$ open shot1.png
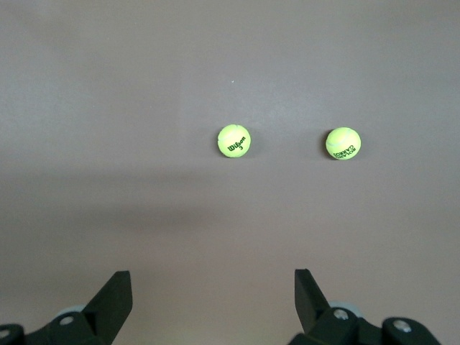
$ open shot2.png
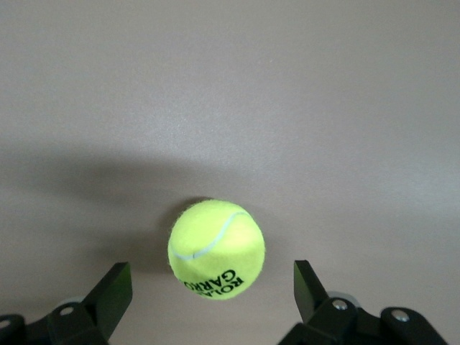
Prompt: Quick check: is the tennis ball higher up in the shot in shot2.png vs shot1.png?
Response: No.

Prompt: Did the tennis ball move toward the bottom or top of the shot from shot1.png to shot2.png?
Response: Bottom.

